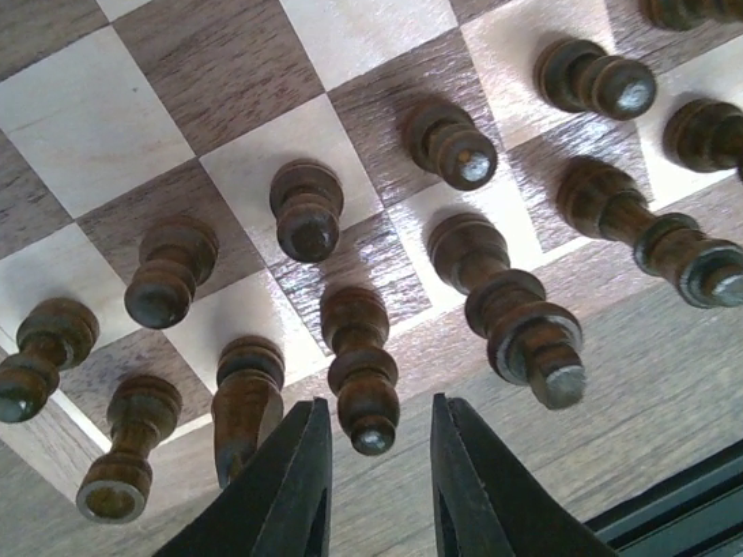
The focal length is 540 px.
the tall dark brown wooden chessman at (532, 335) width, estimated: 1.5 centimetres.
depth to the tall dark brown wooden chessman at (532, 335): 8.4 centimetres.
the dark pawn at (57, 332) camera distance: 11.4 centimetres.
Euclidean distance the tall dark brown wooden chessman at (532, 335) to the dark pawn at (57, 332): 9.8 centimetres.
